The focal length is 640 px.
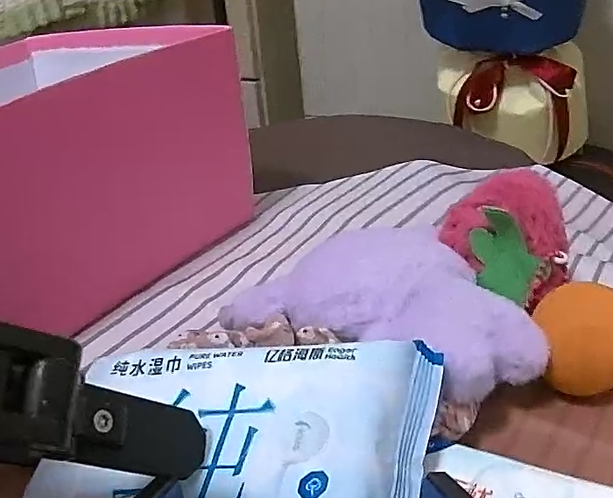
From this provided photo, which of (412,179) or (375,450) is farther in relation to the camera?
(412,179)

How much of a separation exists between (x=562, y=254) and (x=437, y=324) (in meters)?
0.075

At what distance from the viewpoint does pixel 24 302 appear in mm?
255

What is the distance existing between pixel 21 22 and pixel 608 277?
101.3cm

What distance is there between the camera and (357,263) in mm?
239

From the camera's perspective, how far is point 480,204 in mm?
256

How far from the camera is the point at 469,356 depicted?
0.194 m

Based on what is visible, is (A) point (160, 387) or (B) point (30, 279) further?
(B) point (30, 279)

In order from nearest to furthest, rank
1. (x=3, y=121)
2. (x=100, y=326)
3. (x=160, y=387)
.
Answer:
(x=160, y=387) < (x=3, y=121) < (x=100, y=326)

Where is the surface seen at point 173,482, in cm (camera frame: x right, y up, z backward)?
(-2.8, -4.9, -13.1)

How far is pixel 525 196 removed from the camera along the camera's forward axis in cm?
24.6

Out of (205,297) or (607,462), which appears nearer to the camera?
(607,462)

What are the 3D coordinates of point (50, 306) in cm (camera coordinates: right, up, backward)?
(-11.1, -2.3, -26.8)

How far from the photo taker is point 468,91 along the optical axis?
748 mm

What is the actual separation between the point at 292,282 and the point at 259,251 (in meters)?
0.090

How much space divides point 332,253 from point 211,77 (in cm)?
12.8

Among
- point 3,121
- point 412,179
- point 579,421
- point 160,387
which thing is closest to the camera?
point 160,387

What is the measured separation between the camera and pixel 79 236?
275 millimetres

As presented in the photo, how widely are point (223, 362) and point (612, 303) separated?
134mm

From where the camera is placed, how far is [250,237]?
1.154 feet

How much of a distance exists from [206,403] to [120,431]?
0.128 ft

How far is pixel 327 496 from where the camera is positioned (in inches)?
5.27

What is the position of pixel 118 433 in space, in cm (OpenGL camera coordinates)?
(-4.1, -3.9, -13.3)
